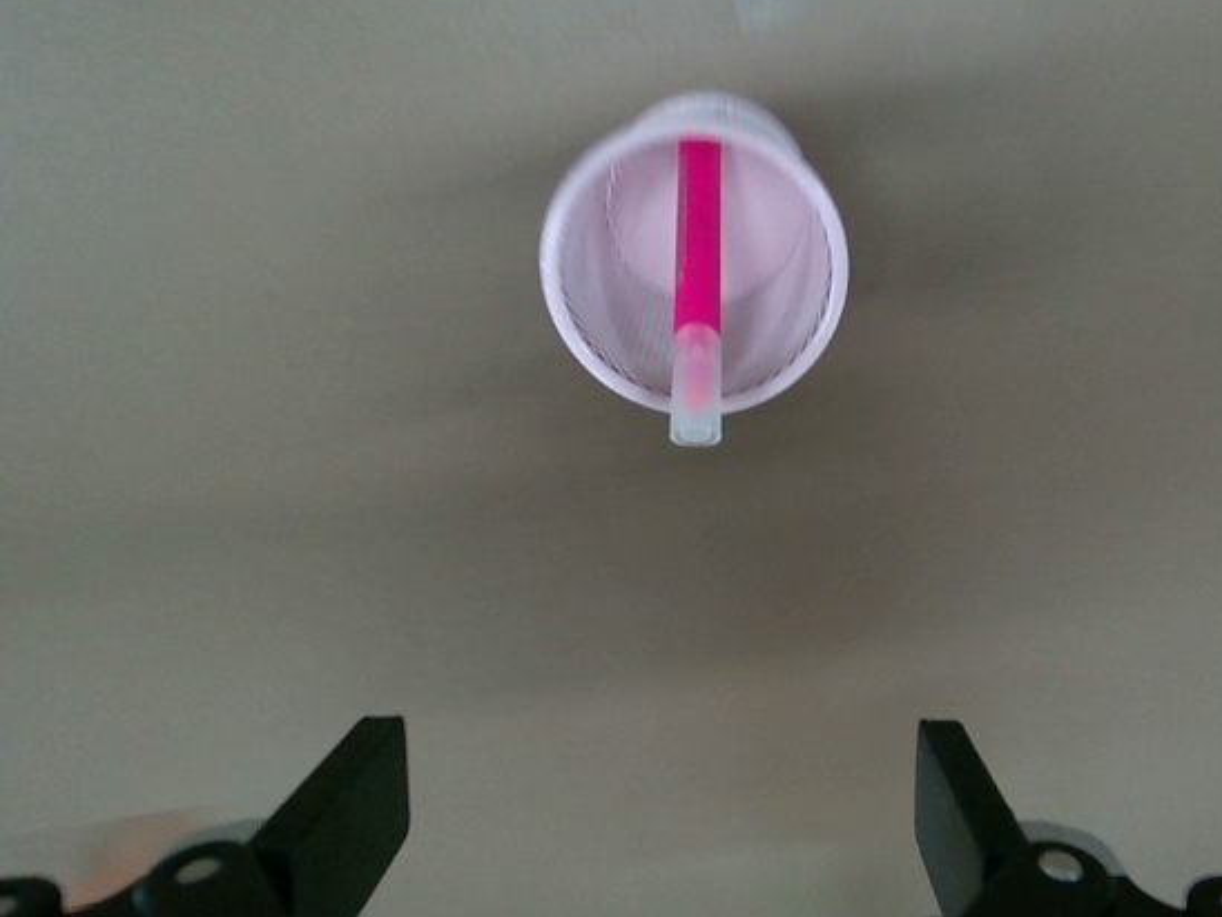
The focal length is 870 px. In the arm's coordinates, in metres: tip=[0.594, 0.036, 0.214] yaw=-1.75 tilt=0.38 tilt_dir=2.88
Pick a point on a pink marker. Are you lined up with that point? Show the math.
Pink marker: at (696, 407)
Spot straight below the gripper: (697, 448)
Offset right in the picture: about 0.000 m
Offset up in the picture: about 0.014 m
Picture right, in the arm's axes = (cos(yaw), sin(yaw)) = (cos(-1.75), sin(-1.75)) = (-0.178, -0.984)
Picture up, in the arm's axes = (-sin(yaw), cos(yaw)) = (0.984, -0.178)
Move = offset right * picture right + offset up * picture up = 0.000 * (-0.178, -0.984) + 0.014 * (0.984, -0.178) = (0.014, -0.002) m
Goal = tip + move = (0.594, 0.036) + (0.014, -0.002) = (0.608, 0.034) m
Distance to move = sqrt(0.014^2 + (-0.002)^2) = 0.014 m
Lined up (within 0.02 m)? 0.014 < 0.02, so yes
